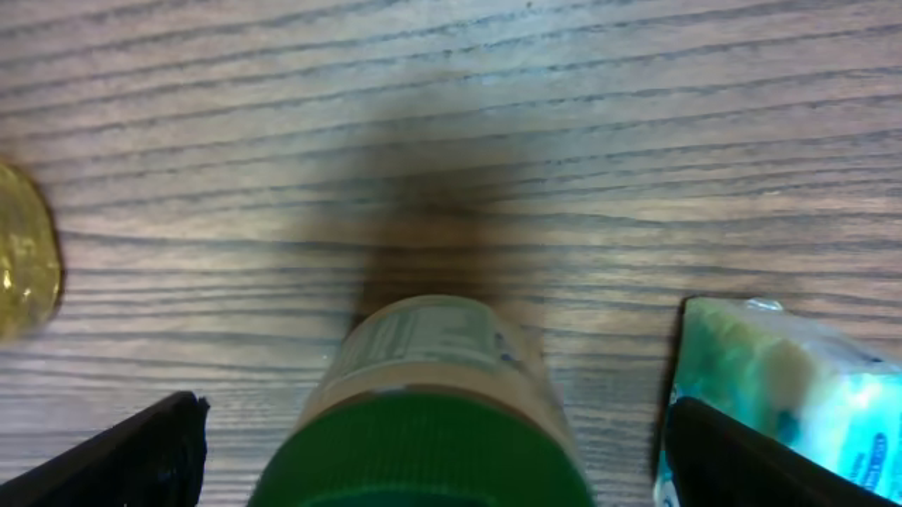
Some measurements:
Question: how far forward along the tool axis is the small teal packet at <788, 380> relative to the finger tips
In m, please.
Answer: 0.007m.

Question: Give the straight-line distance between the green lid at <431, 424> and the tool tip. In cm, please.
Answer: 2.8cm.

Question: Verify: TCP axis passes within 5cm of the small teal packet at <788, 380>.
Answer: No.

